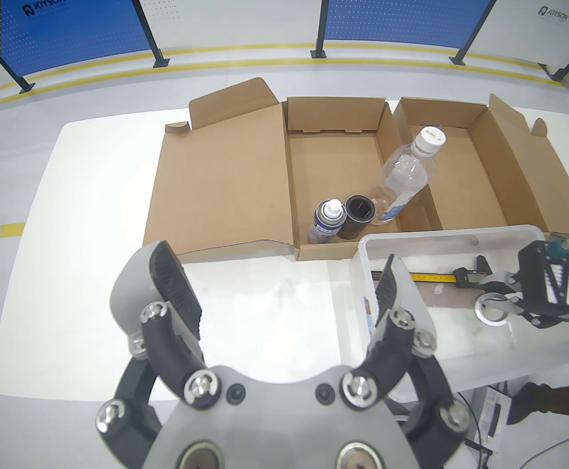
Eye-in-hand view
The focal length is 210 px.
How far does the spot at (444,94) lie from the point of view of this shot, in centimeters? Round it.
About 177 cm.
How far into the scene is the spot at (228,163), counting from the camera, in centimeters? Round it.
Estimated at 40 cm.
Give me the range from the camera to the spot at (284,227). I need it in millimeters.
I'd estimate 325 mm.
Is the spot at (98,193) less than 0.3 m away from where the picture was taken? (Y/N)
N
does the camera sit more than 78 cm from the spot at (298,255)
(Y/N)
N
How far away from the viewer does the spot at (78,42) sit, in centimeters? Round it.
The camera is 165 cm from the spot at (78,42).
